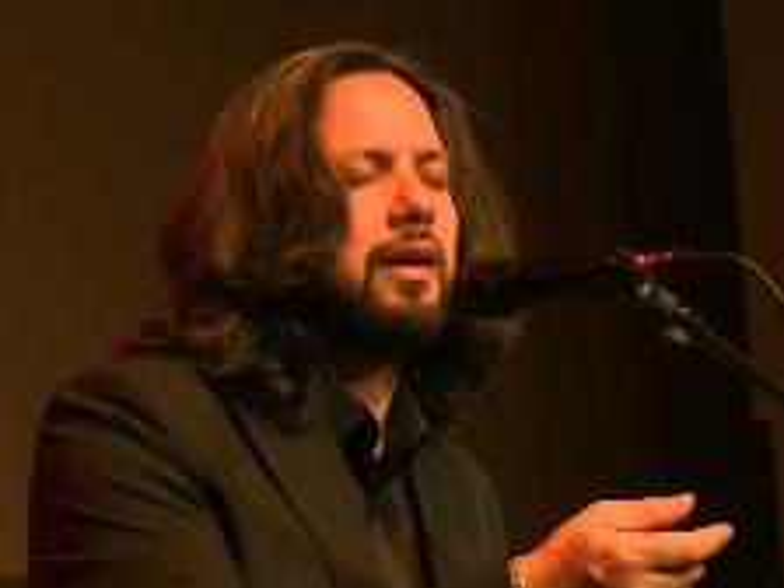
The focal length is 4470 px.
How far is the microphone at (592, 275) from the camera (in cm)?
439.1
